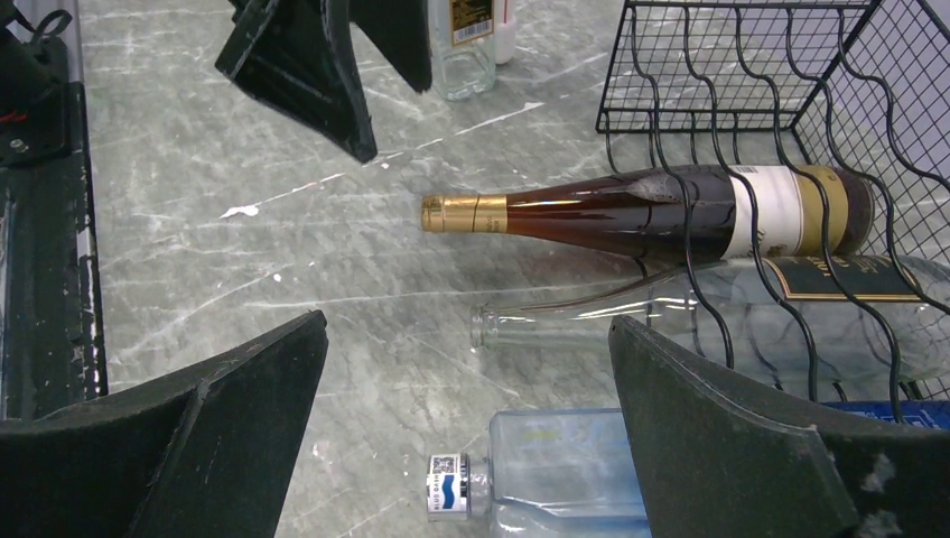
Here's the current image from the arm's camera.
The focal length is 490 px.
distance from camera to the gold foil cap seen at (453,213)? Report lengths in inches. 13.9
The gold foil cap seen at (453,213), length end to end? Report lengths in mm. 62
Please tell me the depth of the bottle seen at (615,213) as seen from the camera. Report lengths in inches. 13.6
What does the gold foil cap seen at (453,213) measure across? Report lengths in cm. 2.6
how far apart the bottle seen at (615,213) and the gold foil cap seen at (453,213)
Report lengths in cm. 11.6
